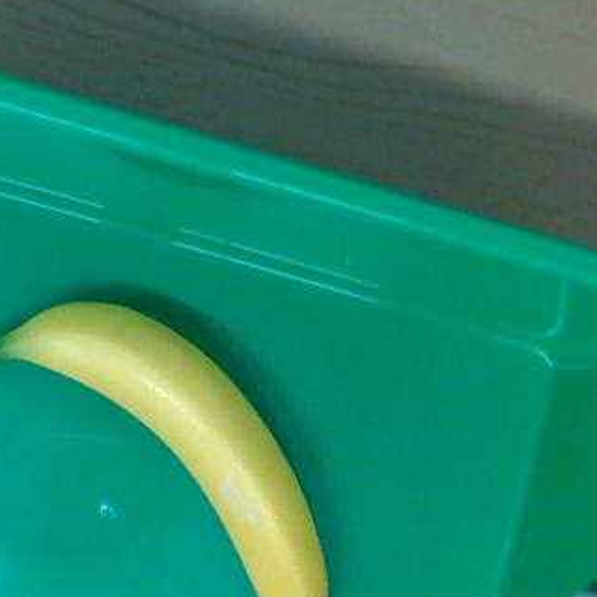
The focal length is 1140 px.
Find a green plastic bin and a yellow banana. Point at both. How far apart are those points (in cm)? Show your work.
Green plastic bin: pixel (521, 418), depth ≈ 49.6 cm
Yellow banana: pixel (114, 349), depth ≈ 45.2 cm
Offset across the image ≈ 17.6 cm
Depth offset = 49.6 − 45.2 = 4.4 cm
Distance = √(offset across the image² + depth offset²) = √(17.6² + 4.4²) = 18.1 cm
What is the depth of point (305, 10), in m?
0.505
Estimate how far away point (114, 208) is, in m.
0.486
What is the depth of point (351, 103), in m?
0.505
